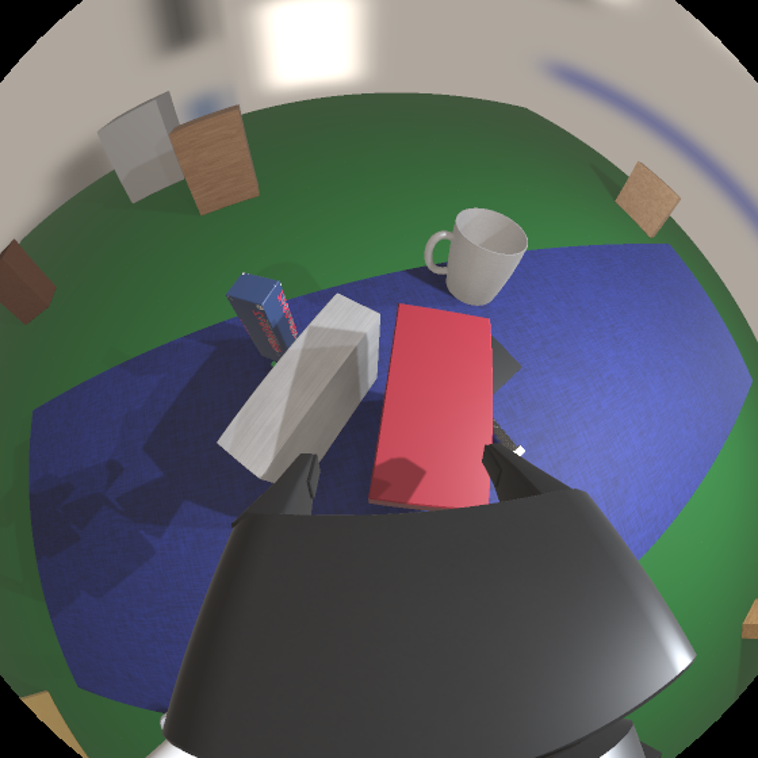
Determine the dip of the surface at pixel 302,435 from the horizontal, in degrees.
roughly 90°
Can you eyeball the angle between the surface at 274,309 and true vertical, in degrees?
roughly 0°
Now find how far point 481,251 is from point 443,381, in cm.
roughly 20.7 centimeters
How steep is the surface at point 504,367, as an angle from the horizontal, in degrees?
roughly 0°
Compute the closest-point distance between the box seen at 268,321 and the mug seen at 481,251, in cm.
roughly 17.8 centimeters
